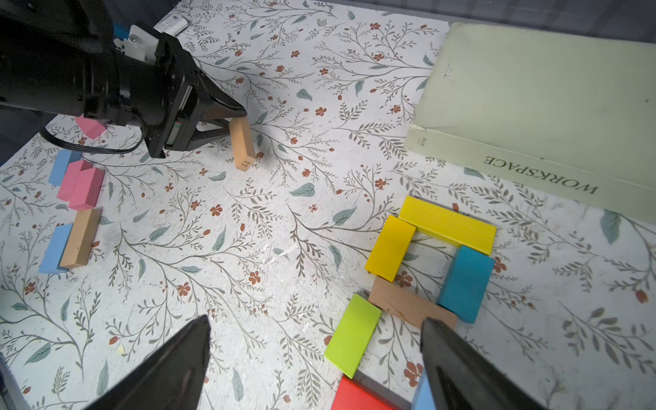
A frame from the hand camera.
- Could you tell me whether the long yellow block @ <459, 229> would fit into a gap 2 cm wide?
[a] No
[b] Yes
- a
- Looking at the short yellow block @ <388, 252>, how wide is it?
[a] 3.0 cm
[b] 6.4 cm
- a
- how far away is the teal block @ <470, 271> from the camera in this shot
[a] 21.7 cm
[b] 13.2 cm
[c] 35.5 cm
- a
